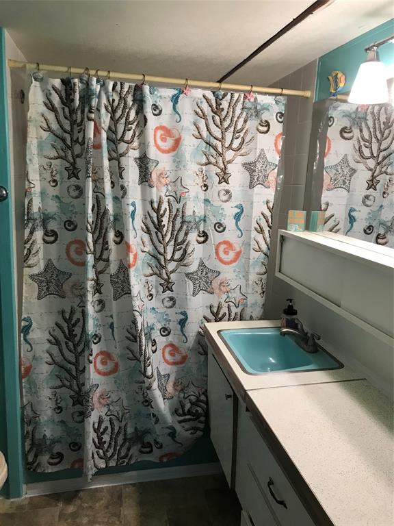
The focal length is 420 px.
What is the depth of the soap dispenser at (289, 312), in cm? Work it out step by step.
Opposite edges: (291, 298), (288, 328)
Physical size ≈ 15.2 cm
Apparent size = √((291 − 288)² + (328 − 298)²) = 30 px
Distance from the camera = focal length × physical size ÷ apparent size = 420 × 15.2 ÷ 30 = 212.8 cm
